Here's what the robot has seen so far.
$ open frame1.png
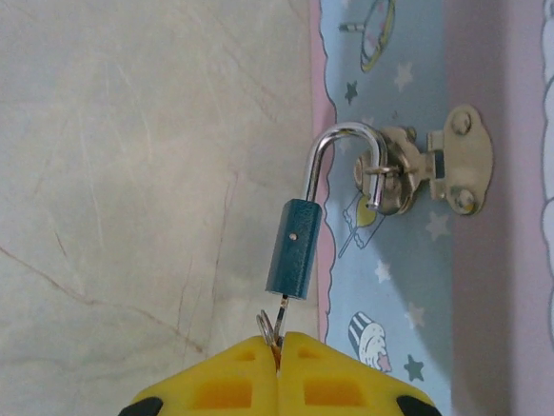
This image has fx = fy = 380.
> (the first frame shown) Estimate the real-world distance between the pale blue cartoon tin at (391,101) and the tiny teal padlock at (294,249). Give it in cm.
4.5 centimetres
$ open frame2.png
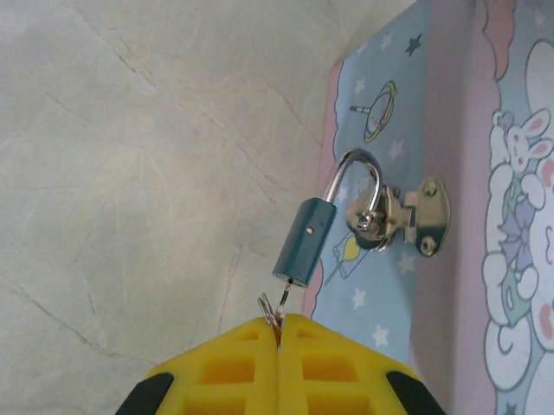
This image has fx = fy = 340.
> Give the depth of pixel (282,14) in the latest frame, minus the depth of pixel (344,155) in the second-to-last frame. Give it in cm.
4.0 centimetres
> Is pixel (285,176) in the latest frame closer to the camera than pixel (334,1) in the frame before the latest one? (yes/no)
no
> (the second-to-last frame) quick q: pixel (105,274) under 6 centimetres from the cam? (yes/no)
no
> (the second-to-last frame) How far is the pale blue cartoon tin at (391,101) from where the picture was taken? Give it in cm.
9.6 centimetres
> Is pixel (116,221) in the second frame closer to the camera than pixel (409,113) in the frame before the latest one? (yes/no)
no
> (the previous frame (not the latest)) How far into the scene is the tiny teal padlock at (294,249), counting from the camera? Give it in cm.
9.3 centimetres
